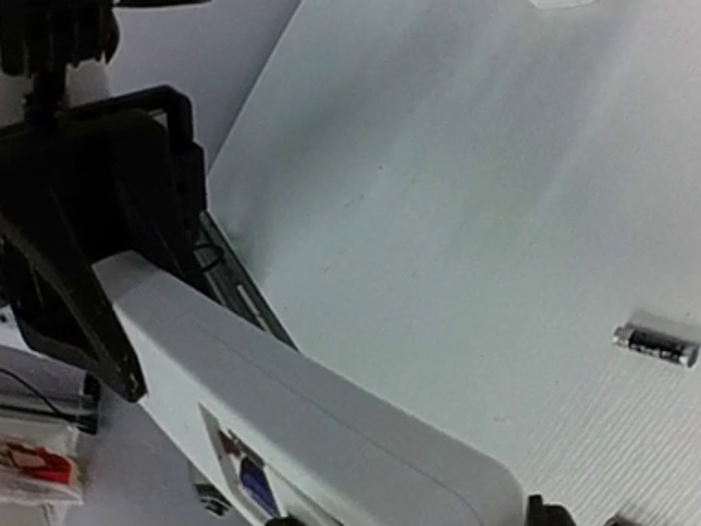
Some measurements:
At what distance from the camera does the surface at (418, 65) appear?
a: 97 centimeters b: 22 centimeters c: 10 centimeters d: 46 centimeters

d

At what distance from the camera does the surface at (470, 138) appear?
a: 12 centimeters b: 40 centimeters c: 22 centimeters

b

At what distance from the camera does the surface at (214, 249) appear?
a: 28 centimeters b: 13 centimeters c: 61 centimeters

c

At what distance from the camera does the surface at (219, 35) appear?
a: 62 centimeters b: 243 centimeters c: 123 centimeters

a

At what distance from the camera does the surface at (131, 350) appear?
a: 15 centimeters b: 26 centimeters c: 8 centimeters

a

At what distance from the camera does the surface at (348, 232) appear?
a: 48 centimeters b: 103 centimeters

a

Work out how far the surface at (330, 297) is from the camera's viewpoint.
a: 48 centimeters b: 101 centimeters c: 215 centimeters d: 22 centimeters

a

